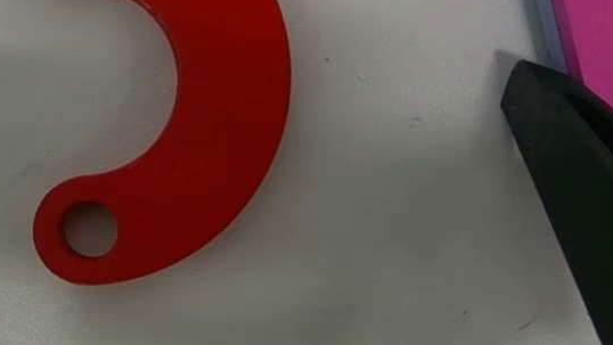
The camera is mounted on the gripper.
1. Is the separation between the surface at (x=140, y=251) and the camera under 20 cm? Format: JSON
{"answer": true}
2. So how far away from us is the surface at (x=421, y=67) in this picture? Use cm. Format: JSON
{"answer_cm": 13.0}
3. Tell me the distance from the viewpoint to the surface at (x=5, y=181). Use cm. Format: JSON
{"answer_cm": 11.9}
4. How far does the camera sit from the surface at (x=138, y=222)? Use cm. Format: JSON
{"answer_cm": 11.7}
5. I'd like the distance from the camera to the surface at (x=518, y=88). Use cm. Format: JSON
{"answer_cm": 12.6}
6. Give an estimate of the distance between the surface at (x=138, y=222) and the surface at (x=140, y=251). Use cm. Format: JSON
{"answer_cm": 0.5}
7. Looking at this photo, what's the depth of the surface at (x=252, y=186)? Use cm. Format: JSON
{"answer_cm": 12.0}
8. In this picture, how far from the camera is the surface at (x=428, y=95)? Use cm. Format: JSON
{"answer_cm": 13.0}
